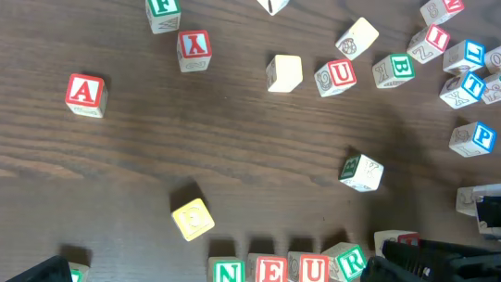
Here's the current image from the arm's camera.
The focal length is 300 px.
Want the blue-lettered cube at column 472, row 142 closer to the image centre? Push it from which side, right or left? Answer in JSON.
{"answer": "right"}
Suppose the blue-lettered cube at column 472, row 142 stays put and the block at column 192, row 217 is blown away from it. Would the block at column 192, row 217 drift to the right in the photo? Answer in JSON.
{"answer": "no"}
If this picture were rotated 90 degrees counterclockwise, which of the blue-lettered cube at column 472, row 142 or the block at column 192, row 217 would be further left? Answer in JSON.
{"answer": "the blue-lettered cube"}
